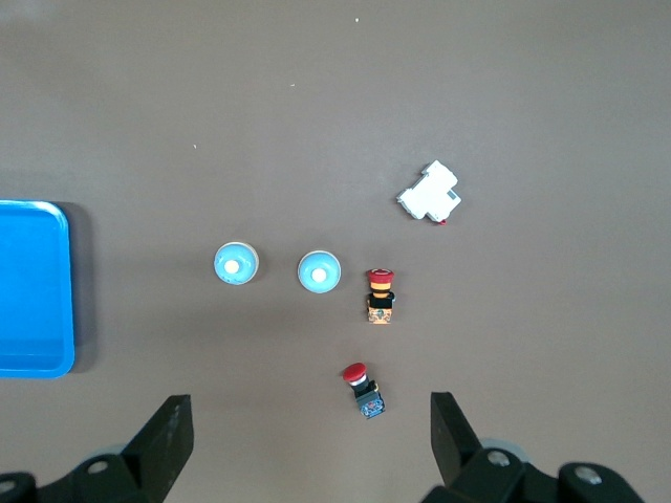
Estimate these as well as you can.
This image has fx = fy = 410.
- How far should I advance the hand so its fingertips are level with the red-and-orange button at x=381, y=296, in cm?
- 42.9 centimeters
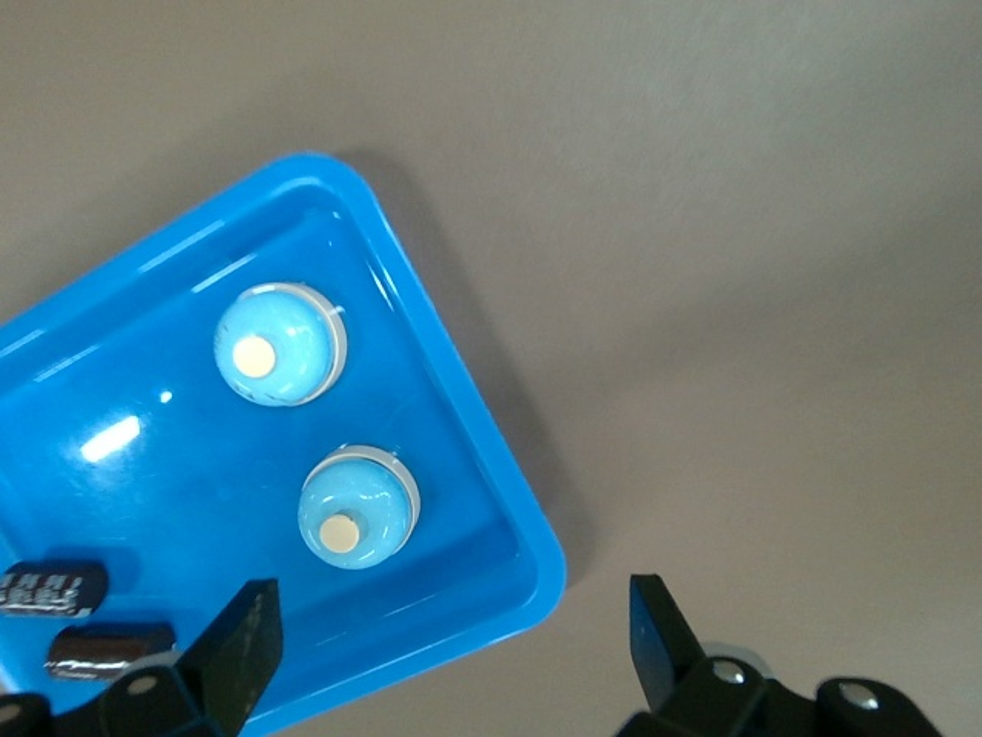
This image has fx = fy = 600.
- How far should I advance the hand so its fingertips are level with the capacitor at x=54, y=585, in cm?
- 16.2 centimeters
